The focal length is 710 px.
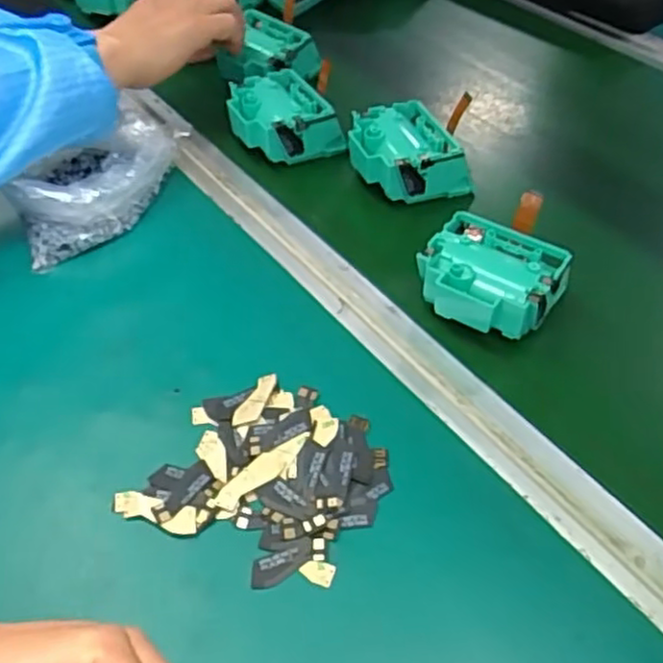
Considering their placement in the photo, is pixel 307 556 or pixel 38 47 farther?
pixel 38 47

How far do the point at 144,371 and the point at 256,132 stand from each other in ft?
0.70

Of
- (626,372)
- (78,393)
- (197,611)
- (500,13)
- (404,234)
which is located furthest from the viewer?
(500,13)

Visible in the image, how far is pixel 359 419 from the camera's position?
36.7cm

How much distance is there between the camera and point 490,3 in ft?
2.58

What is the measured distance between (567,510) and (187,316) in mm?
238

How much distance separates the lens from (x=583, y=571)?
1.034 feet

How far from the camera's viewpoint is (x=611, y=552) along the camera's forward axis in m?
0.32

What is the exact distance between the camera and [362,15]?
0.74m

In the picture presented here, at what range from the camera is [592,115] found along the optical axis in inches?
24.43

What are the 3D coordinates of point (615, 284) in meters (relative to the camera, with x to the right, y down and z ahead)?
(0.190, -0.031, 0.474)

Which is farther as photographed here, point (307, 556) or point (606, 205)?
point (606, 205)

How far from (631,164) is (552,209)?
4.37 inches

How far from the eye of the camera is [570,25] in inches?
29.18

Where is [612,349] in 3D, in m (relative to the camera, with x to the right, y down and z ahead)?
(0.174, 0.011, 0.439)

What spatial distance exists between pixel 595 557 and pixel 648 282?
233 millimetres

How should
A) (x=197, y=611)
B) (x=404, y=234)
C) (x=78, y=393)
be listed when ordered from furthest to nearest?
(x=404, y=234) > (x=78, y=393) > (x=197, y=611)

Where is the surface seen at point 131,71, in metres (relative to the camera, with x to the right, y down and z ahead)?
(-0.145, -0.188, 0.512)

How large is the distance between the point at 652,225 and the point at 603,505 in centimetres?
27.4

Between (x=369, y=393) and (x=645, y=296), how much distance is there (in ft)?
0.71

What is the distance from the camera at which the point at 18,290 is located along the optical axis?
445mm

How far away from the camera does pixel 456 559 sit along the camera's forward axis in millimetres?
318
